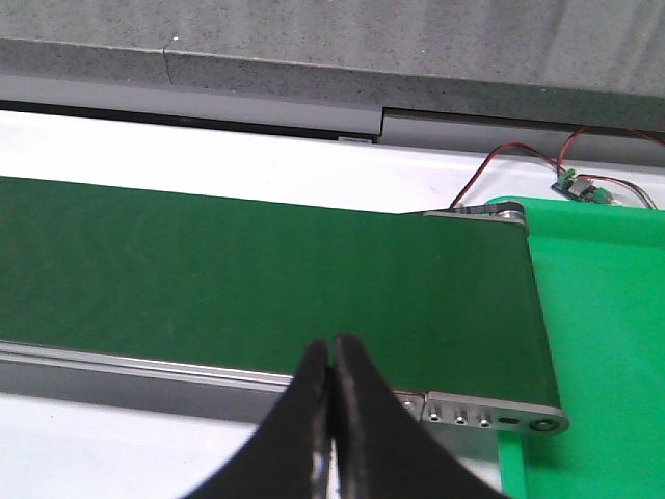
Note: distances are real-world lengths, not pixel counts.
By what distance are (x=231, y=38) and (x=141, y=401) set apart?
37.3 cm

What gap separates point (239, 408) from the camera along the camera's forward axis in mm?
362

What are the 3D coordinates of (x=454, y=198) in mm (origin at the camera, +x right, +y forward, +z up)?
(127, 519, 40)

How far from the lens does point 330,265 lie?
1.197 feet

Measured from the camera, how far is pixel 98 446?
339mm

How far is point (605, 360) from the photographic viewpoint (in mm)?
390

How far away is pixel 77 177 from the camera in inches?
20.64

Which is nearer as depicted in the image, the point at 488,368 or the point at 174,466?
the point at 488,368

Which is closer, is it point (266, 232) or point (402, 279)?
point (402, 279)

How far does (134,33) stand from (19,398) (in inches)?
14.73

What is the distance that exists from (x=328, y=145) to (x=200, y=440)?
34.3 cm

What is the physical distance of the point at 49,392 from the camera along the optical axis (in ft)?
1.196

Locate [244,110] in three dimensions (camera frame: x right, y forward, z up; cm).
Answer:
(-9.4, 57.4, 14.2)

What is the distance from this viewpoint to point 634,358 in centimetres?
39.2

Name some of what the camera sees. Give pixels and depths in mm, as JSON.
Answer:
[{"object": "small circuit board", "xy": [577, 187], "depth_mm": 522}, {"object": "bright green tray", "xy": [599, 343], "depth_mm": 401}]

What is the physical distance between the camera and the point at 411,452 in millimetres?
69

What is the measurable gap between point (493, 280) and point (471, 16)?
38.2 centimetres

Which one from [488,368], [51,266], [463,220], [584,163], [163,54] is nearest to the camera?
[488,368]
